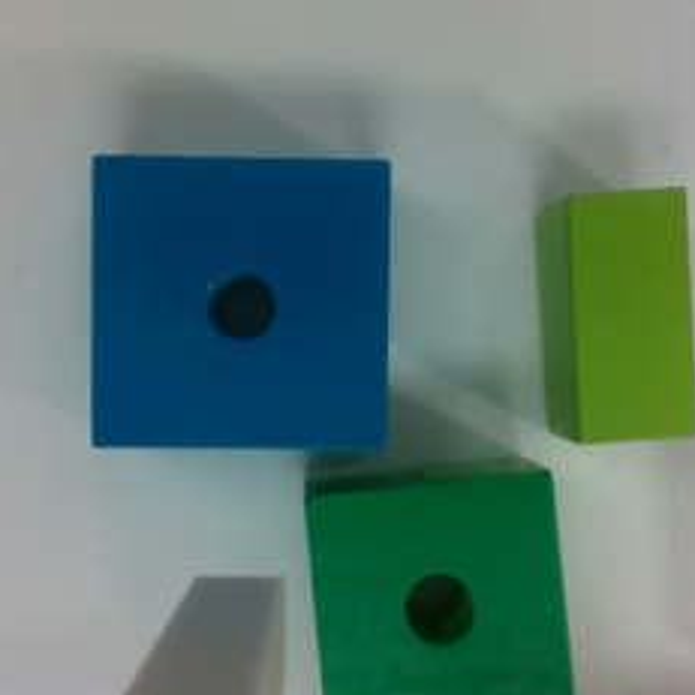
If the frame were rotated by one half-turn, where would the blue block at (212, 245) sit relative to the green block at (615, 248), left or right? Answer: right
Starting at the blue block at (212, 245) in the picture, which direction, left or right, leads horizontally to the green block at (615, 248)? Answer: right
